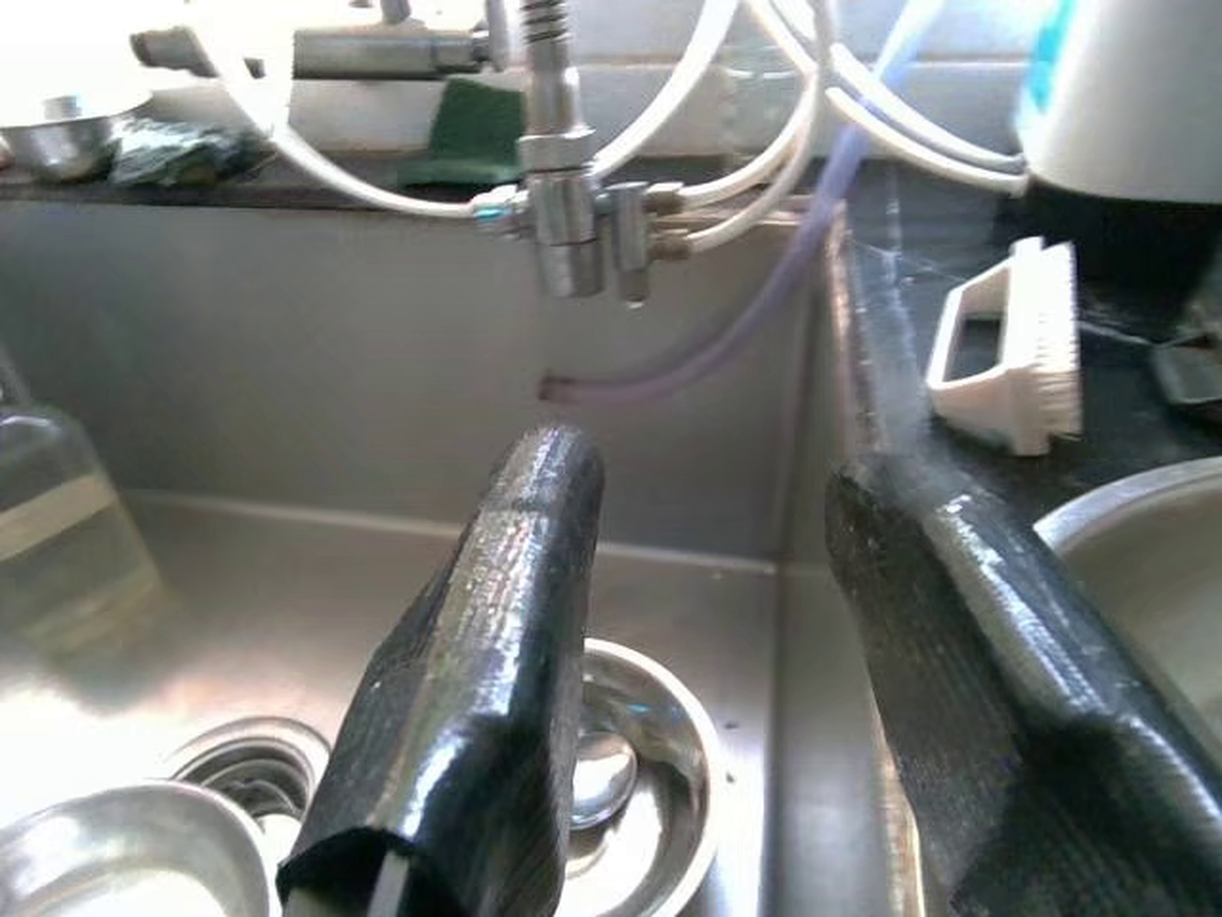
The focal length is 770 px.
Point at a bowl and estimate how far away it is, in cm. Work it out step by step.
Location: (621, 767)
Endpoints: (603, 821), (607, 732)
Size in pixels = sqrt((607 - 603)**2 + (821 - 732)**2) = 89 px
Actual size ~ 4.0 cm
Distance = focal length * actual size / size in pixels = 770 * 4.0 / 89 = 34.6 cm
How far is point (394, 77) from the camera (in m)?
0.377
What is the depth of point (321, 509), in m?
0.530
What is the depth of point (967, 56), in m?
0.332
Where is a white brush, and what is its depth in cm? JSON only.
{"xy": [1012, 344], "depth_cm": 19.1}
